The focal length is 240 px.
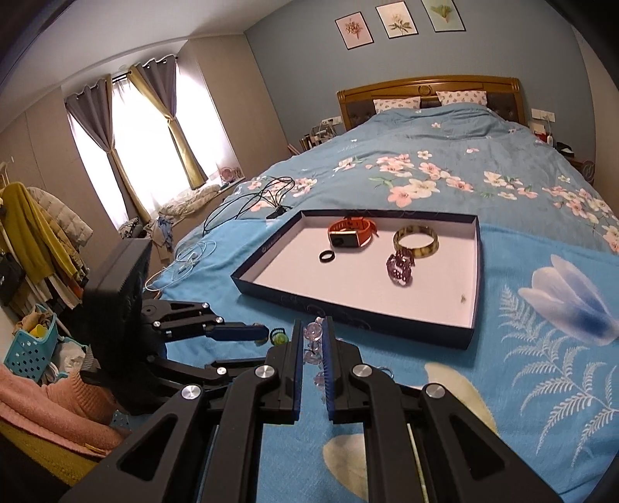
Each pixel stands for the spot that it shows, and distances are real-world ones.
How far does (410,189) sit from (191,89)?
9.141ft

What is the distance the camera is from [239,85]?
204.2 cm

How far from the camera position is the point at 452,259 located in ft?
0.827

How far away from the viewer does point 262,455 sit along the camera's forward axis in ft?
0.482

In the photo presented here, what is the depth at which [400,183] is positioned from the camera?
56.2 cm

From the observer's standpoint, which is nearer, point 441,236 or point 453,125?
point 441,236

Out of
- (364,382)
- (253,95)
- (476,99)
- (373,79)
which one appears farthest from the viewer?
(253,95)

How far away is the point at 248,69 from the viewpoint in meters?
2.045

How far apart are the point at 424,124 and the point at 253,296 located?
164.5cm

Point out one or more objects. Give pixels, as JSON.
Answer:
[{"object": "blue basket", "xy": [33, 348]}]

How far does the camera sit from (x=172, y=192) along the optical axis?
86.51 inches

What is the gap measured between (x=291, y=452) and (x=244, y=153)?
2738 millimetres

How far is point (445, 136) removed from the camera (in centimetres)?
100.6

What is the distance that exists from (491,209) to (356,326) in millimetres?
443

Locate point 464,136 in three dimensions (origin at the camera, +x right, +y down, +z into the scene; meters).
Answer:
(0.895, -0.767, 1.014)

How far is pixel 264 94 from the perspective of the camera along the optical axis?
233.3 cm

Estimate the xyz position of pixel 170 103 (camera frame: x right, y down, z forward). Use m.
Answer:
(-1.514, -1.776, 1.772)

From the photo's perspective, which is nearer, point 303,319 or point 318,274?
point 303,319
